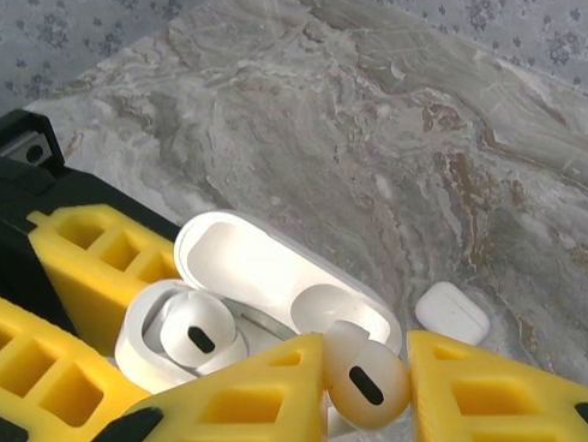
the white earbud @ [367, 378], width
Tell me briefly. Just about 1.9 cm.
How far back from the lens is the white earbud @ [367, 378]? Tell me briefly. It's about 8.5 cm away.
